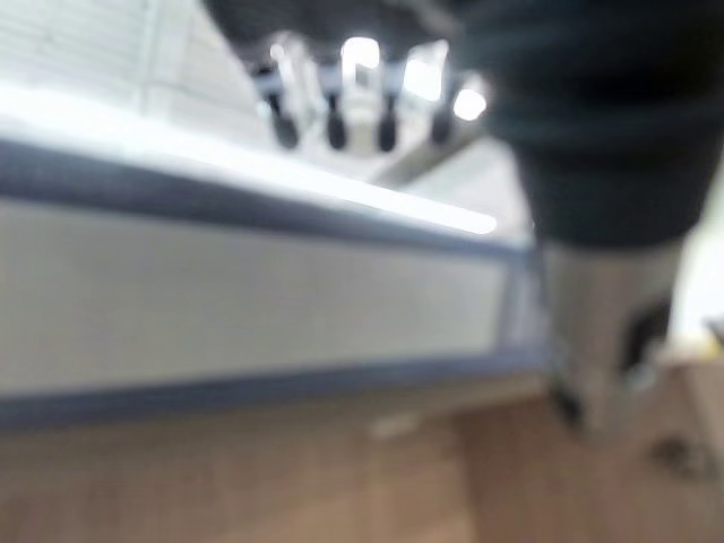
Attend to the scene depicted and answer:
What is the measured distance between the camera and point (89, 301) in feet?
0.358

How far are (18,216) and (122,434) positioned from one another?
0.069 meters

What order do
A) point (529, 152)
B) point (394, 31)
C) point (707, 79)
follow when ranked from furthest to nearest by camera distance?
point (394, 31) > point (529, 152) > point (707, 79)

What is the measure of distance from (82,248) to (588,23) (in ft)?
0.453

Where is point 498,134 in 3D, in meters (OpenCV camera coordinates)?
(0.030, -0.037, 0.082)

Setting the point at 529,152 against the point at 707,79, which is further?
the point at 529,152

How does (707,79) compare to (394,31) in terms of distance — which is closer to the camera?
(707,79)

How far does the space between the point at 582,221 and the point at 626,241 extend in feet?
0.042

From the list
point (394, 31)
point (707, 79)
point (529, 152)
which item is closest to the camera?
point (707, 79)

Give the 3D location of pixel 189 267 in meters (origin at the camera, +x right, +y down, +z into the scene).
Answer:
(-0.062, -0.008, 0.123)

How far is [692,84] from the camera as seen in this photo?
0.064 meters

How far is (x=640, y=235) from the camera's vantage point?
0.089 metres

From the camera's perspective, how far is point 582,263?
10.0cm

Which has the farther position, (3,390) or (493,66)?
(3,390)

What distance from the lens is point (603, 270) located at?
0.100m

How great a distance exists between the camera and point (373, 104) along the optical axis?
0.150m

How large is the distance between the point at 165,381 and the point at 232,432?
0.029 m

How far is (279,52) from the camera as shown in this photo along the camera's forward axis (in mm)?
122

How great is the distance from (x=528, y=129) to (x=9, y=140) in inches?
5.27

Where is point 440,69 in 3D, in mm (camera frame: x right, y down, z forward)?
(23, -73, 118)

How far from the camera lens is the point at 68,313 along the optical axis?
0.106 metres

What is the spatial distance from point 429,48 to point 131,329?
0.416 ft

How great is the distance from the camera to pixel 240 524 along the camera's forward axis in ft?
1.044
